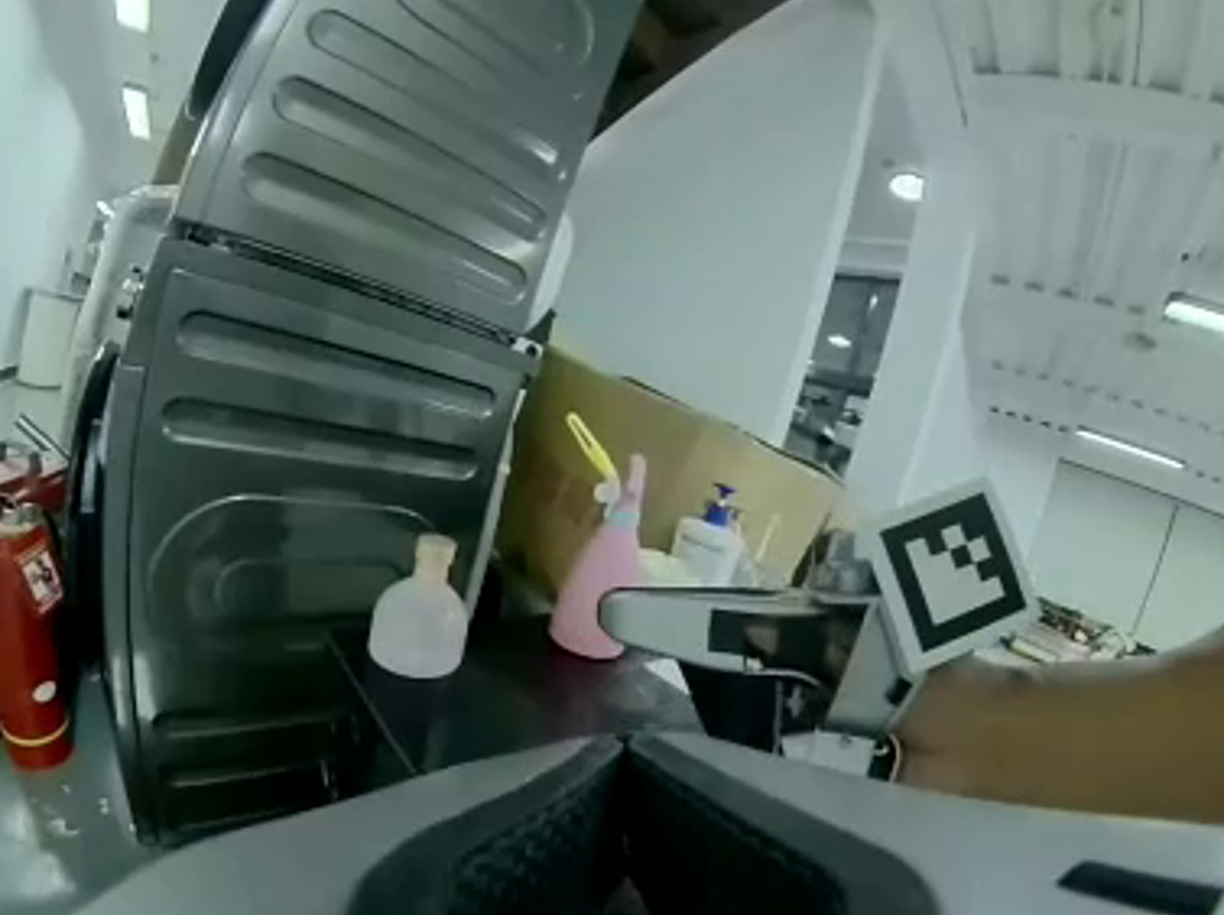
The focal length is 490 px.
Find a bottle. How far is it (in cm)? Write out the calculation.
Location: (420, 618)
Edges: (378, 605), (462, 605)
Size in the image = 462 - 378 = 84 px
Real size ~ 6.8 cm
Depth = focal length * real size / size in the image = 490 * 6.8 / 84 = 39.7 cm
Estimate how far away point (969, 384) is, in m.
4.465
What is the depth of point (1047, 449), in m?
5.110
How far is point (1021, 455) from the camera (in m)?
5.325
